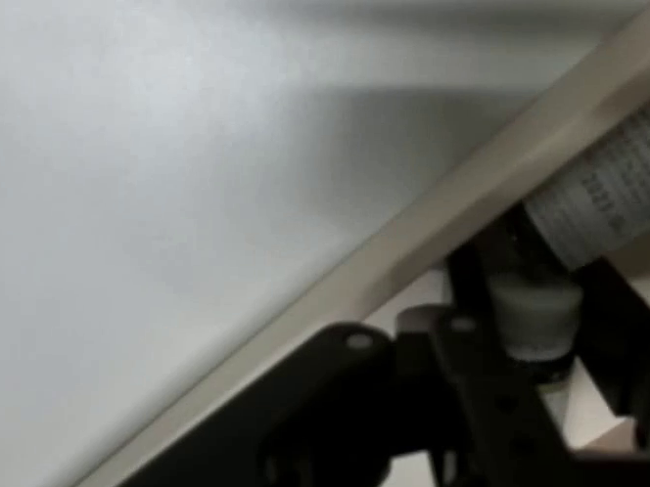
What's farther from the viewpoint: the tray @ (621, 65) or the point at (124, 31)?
The point at (124, 31).
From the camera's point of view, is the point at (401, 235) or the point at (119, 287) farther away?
The point at (119, 287).
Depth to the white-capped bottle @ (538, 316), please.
5.5 in.
